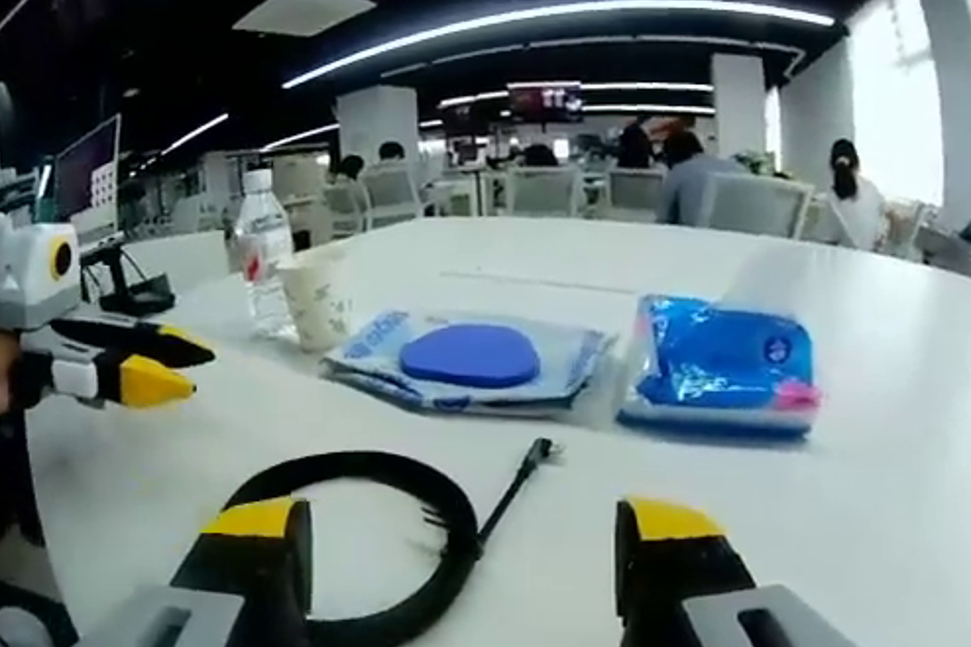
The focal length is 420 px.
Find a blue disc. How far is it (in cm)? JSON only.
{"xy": [476, 356], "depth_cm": 31.4}
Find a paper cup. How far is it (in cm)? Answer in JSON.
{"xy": [319, 301], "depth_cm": 36.2}
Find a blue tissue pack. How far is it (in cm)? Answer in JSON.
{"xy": [712, 366], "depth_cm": 21.7}
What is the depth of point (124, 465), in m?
0.217
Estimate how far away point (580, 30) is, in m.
4.194
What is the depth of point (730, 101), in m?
4.160
